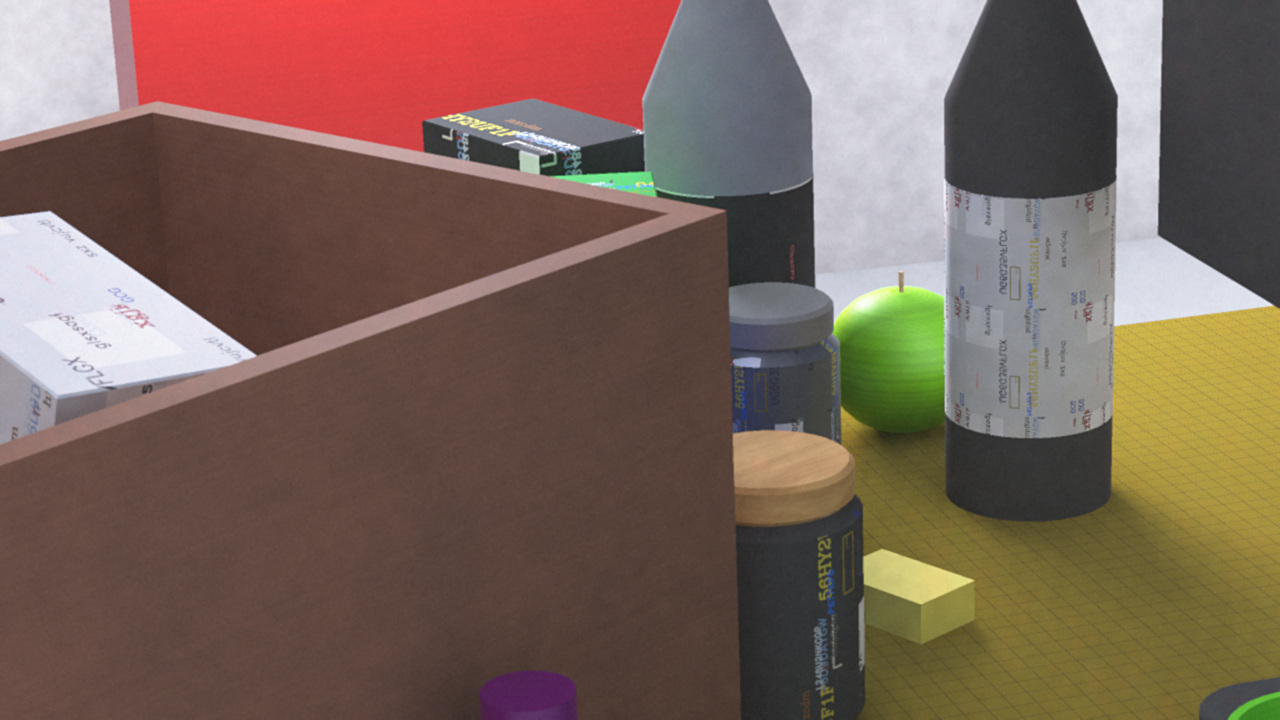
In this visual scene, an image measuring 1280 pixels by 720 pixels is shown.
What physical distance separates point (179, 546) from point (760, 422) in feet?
1.412

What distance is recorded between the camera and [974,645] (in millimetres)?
1145

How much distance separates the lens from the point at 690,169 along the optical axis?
1.245 m

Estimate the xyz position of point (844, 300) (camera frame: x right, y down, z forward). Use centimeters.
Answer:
(27.0, -7.9, 373.8)

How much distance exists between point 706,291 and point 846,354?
1.338 ft

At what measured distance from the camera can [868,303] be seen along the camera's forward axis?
1367 millimetres

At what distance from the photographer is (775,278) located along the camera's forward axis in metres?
1.261

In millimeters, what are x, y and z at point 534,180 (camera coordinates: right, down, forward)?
(-38, -64, 1007)

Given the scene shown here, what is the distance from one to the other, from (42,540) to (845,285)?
307.5cm

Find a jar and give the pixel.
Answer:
[798, 578]

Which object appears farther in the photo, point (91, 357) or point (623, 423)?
point (623, 423)

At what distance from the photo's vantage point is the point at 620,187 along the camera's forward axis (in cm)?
120.3

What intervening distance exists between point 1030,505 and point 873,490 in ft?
0.266

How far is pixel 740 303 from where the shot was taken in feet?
3.938

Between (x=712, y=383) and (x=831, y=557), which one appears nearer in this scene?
(x=712, y=383)

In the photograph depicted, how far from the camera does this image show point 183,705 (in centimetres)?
81.2

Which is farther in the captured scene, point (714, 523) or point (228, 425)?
point (714, 523)

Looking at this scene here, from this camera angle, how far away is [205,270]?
113.6 cm
